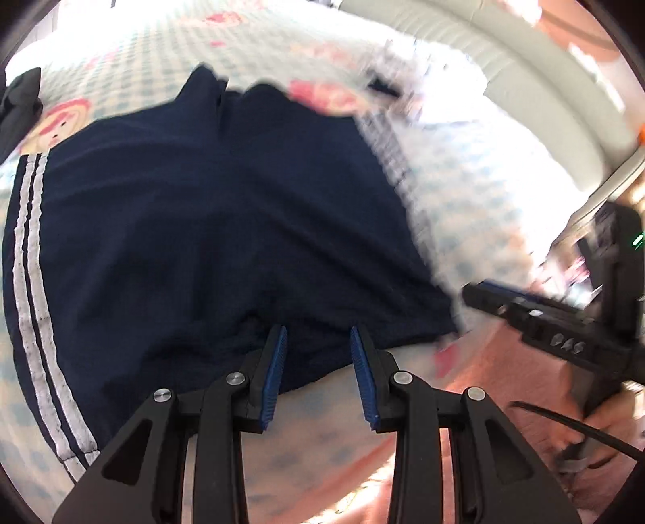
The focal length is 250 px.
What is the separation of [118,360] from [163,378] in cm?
2.7

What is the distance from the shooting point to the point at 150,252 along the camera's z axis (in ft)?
0.354

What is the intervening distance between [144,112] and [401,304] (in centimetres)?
27.2

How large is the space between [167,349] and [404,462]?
0.110 m

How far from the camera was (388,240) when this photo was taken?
0.545 feet

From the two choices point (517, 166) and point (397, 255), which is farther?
point (517, 166)

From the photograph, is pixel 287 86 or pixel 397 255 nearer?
pixel 397 255

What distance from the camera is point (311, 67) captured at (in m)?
0.341

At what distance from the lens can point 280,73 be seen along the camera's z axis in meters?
0.289

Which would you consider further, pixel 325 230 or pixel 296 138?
pixel 296 138

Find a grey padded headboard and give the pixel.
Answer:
(536, 81)

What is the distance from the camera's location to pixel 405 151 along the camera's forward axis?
26.6 centimetres

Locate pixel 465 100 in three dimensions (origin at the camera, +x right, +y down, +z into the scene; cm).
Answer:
(27.9, -31.6, 32.5)

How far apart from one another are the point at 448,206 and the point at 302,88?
25.4 cm

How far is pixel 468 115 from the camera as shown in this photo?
0.373 m

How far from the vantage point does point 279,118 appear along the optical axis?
188 mm

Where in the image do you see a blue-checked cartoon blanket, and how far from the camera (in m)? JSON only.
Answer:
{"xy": [464, 181], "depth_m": 0.273}

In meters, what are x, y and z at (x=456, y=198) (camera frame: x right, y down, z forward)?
(0.160, -0.080, 0.245)

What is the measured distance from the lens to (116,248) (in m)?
0.099
